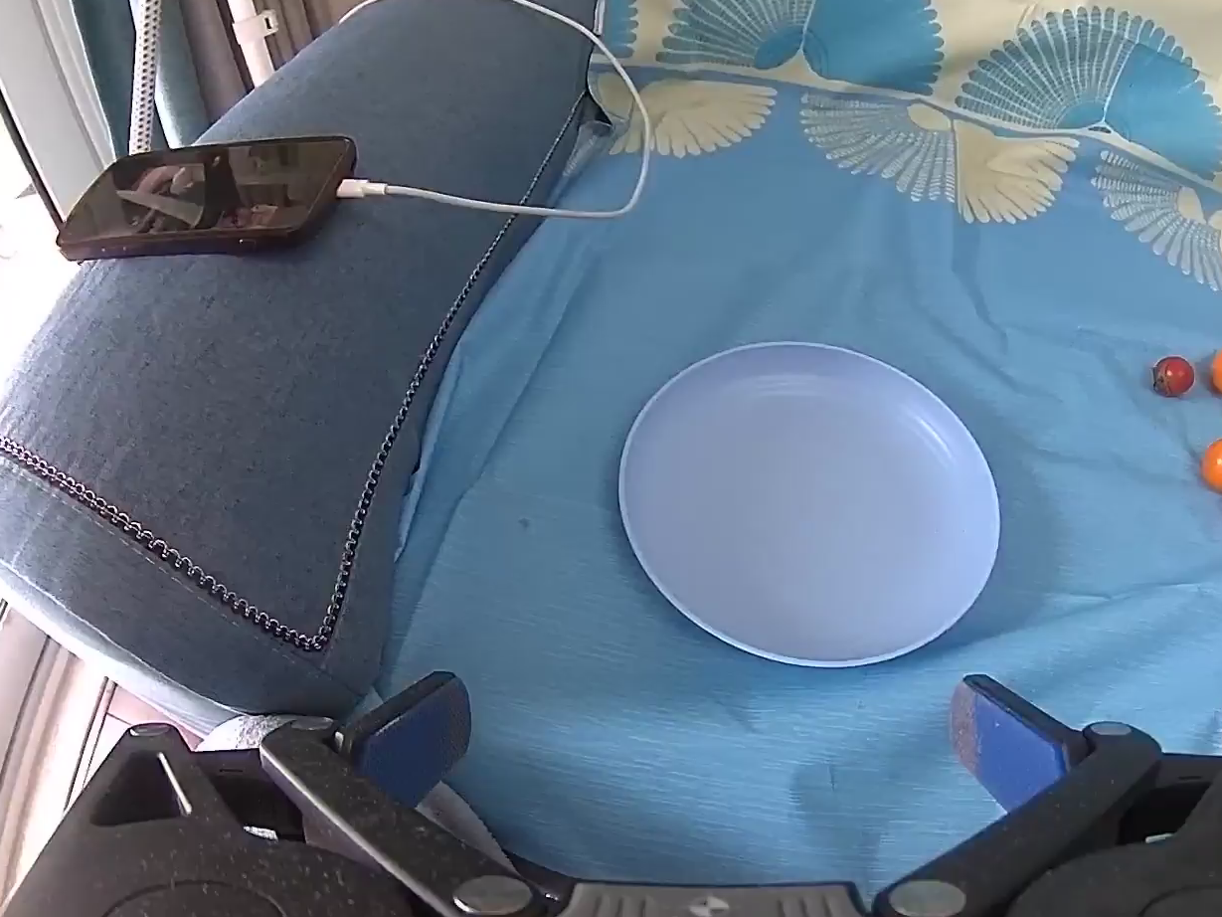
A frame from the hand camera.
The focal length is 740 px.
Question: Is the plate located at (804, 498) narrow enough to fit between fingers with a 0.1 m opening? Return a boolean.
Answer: false

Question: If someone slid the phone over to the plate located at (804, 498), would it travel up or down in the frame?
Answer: down

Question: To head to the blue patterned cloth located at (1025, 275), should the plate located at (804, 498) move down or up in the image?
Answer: up

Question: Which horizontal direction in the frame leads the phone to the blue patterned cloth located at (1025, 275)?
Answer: right

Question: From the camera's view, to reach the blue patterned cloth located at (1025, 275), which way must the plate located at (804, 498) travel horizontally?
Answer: right

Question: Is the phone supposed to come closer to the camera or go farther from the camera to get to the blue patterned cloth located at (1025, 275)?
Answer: farther

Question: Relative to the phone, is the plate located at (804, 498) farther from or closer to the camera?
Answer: farther

